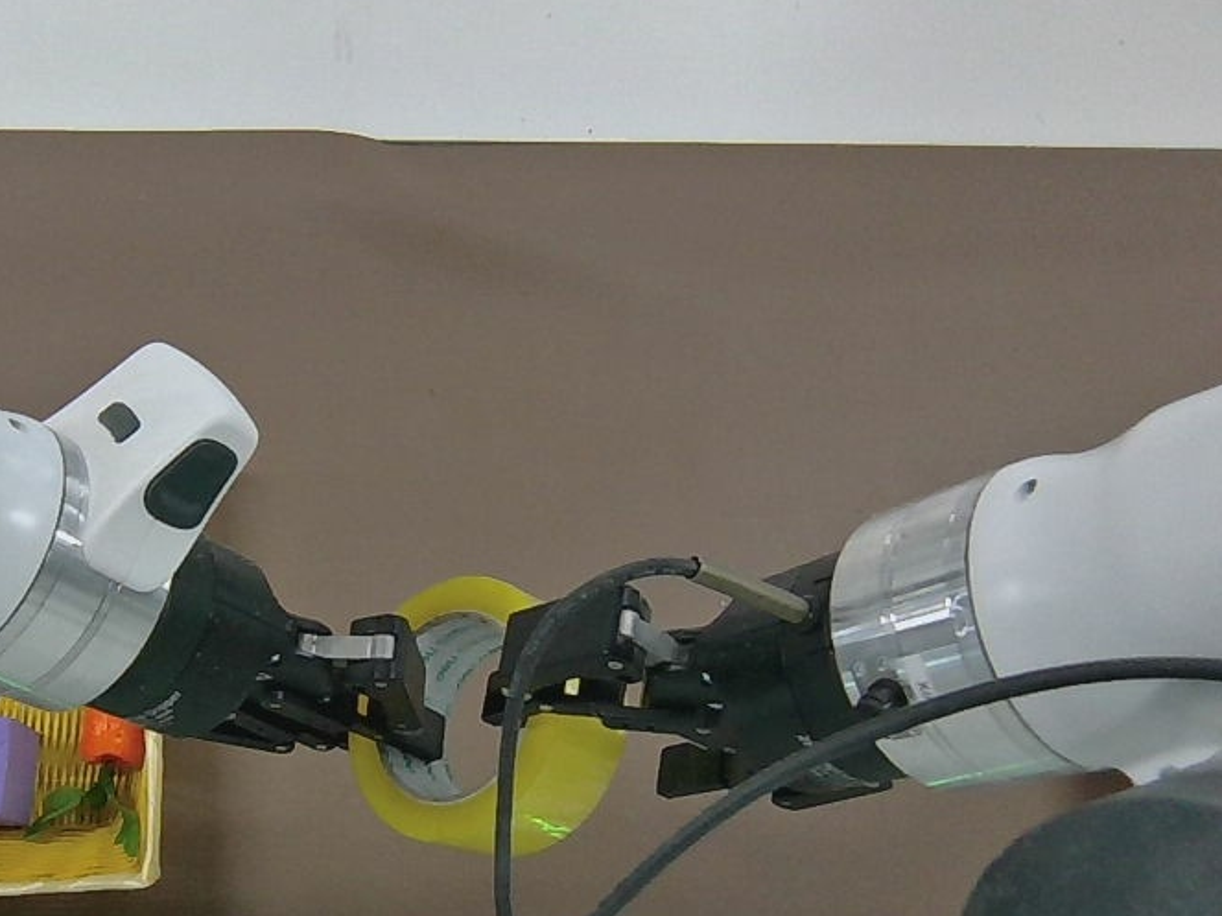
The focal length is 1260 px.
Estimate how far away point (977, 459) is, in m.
0.899
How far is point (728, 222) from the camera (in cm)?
92.8
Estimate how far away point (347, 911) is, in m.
0.855
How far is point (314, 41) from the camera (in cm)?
94.0
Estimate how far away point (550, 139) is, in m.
0.937
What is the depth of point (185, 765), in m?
0.863
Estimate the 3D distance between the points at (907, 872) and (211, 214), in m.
0.679
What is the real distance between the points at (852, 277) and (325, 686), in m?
0.620
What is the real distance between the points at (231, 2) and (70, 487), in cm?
69.7
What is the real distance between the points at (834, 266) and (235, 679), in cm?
65.6
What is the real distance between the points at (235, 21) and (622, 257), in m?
0.343
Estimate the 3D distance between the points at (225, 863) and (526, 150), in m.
0.560
